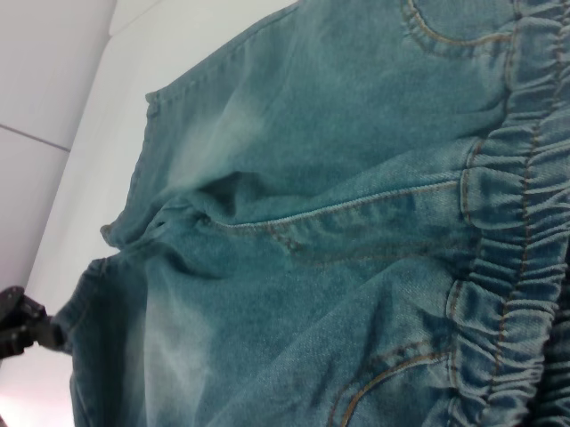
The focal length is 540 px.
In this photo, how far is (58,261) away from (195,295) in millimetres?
435

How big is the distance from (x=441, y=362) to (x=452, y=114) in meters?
0.114

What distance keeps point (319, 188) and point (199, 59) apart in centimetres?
31.1

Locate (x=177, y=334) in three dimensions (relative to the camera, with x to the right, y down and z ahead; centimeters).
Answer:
(-8.3, 8.8, 39.9)

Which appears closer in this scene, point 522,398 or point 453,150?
point 522,398

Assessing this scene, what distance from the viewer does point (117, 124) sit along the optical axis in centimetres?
73.3

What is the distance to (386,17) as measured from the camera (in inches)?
11.86

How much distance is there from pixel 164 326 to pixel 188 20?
1.260ft

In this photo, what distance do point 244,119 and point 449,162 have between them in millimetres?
201

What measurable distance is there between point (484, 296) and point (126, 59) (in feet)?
2.300

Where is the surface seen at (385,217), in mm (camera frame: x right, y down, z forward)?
(48, 1, 271)

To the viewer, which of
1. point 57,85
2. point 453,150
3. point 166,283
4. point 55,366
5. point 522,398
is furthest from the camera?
point 57,85

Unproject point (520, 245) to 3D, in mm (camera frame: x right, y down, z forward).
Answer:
(93, 12, 219)

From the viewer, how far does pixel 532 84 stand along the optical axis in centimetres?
22.9

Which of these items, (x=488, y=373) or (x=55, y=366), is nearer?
(x=488, y=373)

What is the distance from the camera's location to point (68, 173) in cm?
85.2

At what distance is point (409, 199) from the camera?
259mm

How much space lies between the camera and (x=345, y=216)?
0.958 ft

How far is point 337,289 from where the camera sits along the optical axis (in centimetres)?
29.1

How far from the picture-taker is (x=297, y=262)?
1.051ft

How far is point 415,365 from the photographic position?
24.0 centimetres

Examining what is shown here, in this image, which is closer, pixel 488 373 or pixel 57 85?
pixel 488 373

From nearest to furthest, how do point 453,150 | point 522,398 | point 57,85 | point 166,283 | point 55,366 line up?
1. point 522,398
2. point 453,150
3. point 166,283
4. point 55,366
5. point 57,85
